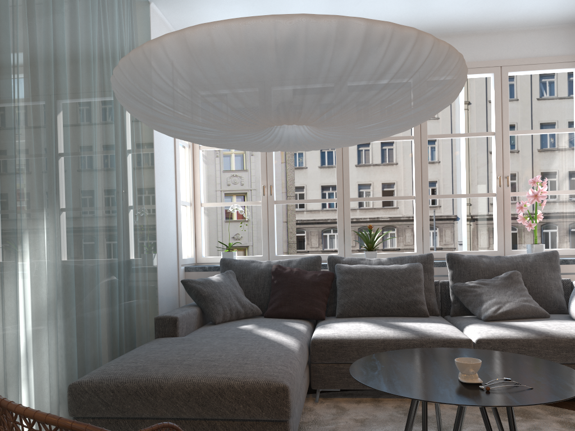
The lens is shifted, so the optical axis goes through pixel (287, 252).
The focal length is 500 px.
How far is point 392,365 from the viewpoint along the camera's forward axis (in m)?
2.01

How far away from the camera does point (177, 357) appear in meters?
2.41

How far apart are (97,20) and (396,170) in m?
56.7

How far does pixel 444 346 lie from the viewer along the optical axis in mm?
2892

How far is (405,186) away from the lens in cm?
5689

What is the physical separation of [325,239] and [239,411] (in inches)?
2312

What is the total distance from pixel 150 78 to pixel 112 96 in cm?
151

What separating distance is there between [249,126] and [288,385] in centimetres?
106

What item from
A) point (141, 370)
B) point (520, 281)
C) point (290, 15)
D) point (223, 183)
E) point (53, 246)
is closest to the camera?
point (290, 15)

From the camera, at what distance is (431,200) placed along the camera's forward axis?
55.7m

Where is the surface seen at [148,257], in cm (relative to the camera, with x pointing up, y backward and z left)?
(-4, -352, 99)

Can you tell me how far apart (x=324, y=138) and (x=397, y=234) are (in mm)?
56425

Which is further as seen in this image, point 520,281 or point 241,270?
point 241,270

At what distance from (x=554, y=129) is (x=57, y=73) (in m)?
3.88

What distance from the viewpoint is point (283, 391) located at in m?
2.02

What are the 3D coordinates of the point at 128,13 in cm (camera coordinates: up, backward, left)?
(159, -329, 105)

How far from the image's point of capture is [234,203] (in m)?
4.59

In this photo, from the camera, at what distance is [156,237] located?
3.69 meters

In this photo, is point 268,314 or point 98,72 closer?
point 98,72

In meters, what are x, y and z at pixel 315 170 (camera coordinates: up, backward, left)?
(10.05, -60.86, -3.41)

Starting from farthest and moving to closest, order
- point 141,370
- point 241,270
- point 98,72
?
point 241,270, point 98,72, point 141,370

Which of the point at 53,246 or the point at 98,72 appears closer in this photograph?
the point at 53,246

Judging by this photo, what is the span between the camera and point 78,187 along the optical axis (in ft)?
8.57
